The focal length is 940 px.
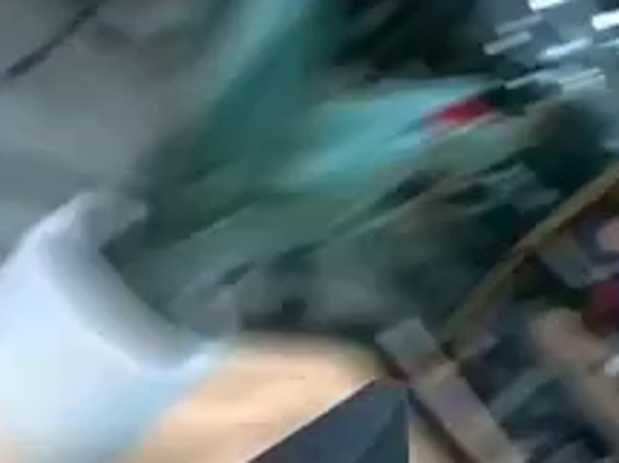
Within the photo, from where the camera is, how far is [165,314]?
1.421 ft

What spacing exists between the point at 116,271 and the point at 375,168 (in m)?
0.125

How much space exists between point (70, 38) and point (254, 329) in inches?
130.98

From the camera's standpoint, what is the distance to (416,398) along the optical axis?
2.806 feet

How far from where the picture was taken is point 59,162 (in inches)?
124.47

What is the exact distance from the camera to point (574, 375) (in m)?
2.249

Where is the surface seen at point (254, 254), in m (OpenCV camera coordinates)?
(-0.020, 0.010, 0.404)

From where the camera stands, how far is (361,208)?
15.47 inches

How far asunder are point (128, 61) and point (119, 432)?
3.742 metres

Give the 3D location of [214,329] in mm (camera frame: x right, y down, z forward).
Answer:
(-41, 46, 457)

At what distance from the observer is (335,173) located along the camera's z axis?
390mm

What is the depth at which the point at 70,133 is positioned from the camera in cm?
340.4

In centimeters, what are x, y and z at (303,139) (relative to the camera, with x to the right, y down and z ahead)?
(0.0, -3.9, 41.2)

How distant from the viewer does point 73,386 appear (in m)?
0.408

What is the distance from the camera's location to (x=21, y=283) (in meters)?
0.418
